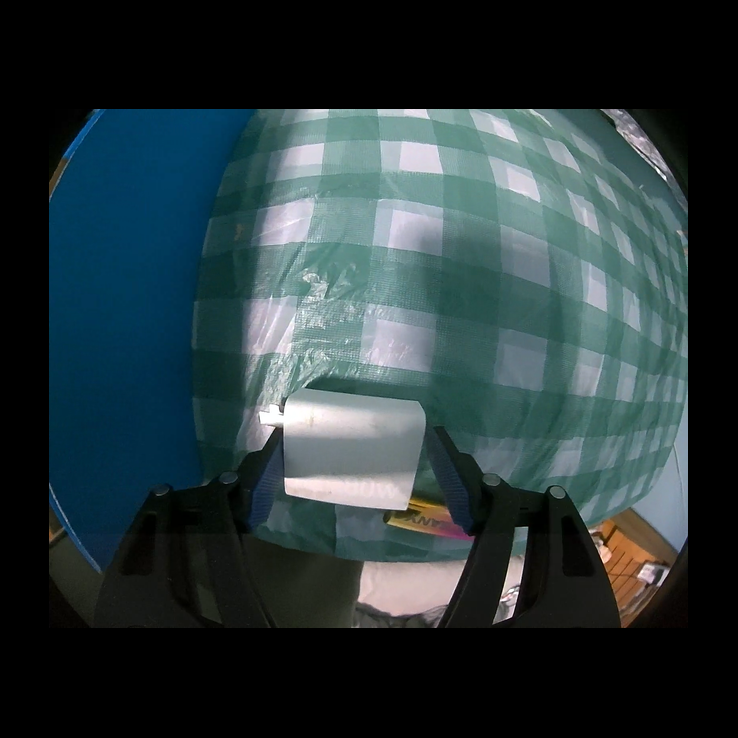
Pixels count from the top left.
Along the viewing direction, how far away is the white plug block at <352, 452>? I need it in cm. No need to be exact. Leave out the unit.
10
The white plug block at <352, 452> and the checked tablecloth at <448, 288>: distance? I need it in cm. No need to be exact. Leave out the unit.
9
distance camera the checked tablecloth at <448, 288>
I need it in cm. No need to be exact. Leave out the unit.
11
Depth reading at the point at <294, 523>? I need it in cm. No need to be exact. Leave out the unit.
13
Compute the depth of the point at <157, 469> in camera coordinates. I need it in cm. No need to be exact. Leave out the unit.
10
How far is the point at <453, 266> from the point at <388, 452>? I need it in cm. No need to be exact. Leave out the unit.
9
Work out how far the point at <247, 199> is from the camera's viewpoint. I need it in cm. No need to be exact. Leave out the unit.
11
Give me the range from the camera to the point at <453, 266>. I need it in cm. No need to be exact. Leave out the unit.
10
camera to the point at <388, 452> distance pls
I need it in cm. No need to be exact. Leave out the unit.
10
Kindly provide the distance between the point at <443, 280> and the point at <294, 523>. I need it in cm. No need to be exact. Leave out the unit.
16
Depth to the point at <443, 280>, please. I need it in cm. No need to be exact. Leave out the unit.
11
